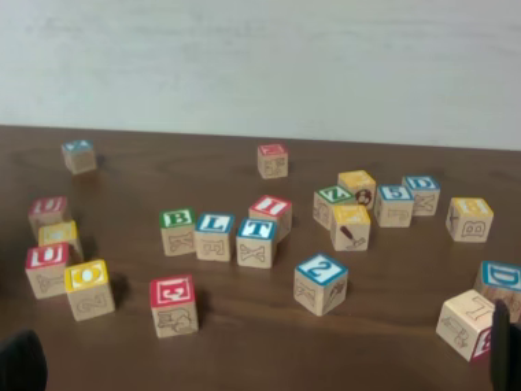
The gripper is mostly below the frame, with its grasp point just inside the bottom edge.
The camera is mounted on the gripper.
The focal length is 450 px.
<question>Do you know how far the fingertips are from the block at <173, 291>?</question>
<answer>About 229 millimeters</answer>
<question>The gripper must shift which way to line up with the yellow-faced cube at <468, 218>, left or right?</question>
<answer>Right</answer>
<question>By how much should the gripper move forward to bring its tips level with the yellow-faced cube at <468, 218>?</question>
<answer>About 292 millimeters</answer>
